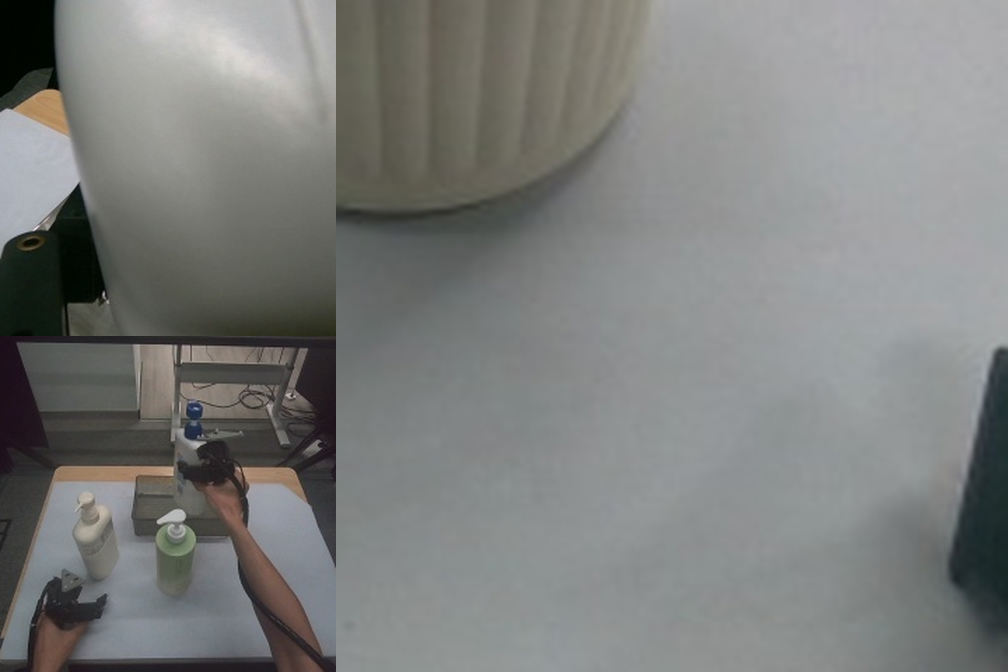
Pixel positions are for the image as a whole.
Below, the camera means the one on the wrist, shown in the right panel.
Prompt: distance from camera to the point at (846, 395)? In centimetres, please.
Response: 12 centimetres

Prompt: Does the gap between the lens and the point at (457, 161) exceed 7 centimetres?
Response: yes

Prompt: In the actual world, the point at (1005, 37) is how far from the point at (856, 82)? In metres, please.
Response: 0.02 metres

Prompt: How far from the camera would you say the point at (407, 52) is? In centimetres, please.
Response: 10 centimetres

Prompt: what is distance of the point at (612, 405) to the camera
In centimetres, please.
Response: 11 centimetres

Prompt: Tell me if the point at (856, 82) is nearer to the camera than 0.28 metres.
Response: yes

